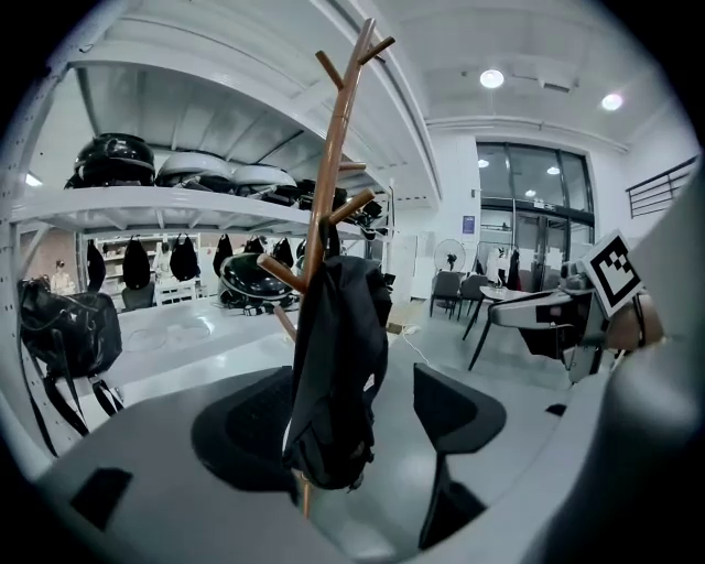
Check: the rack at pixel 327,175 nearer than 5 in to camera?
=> nope
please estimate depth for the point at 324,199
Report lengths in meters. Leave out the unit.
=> 0.244
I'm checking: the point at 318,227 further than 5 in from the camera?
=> yep
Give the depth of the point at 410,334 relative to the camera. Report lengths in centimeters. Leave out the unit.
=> 220.0
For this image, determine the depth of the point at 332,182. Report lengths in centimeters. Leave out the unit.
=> 24.6
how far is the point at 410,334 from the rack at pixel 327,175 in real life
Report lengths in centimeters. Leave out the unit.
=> 231.7
